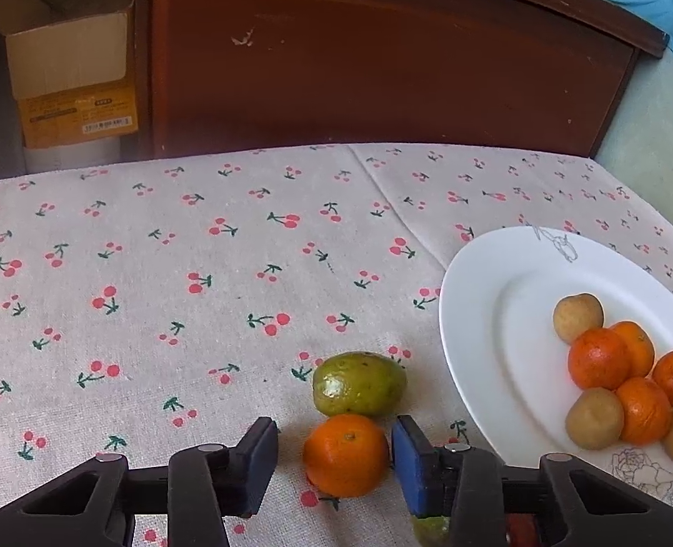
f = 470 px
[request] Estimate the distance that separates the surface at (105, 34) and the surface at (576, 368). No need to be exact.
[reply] Just about 44 cm.
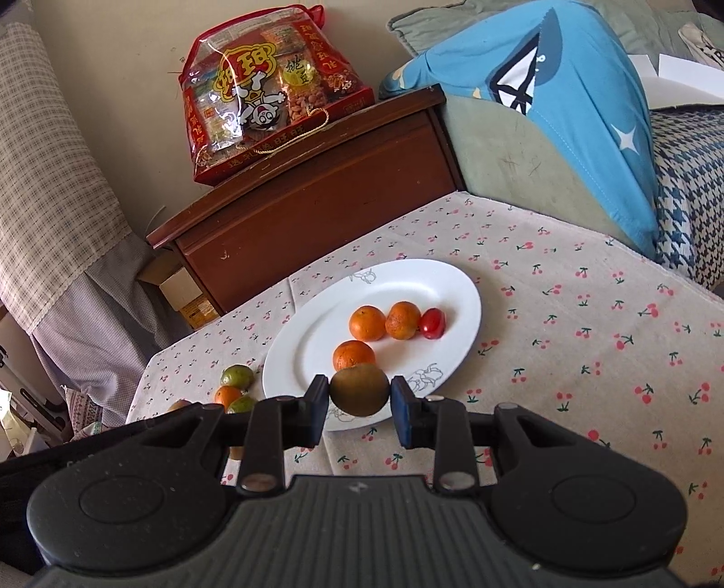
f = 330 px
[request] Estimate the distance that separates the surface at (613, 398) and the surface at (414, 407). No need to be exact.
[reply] Just about 14 cm.
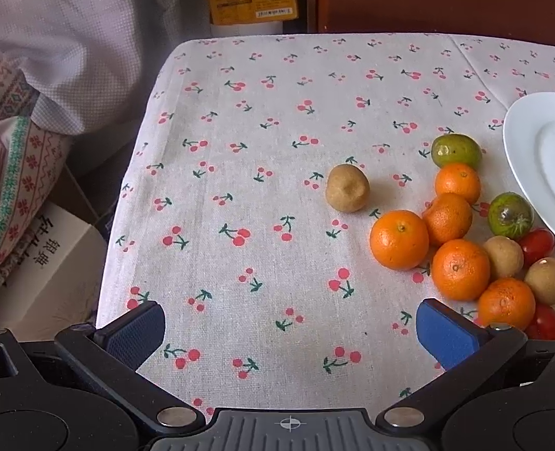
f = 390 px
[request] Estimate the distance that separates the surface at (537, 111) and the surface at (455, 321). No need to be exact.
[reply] Just about 26 cm.
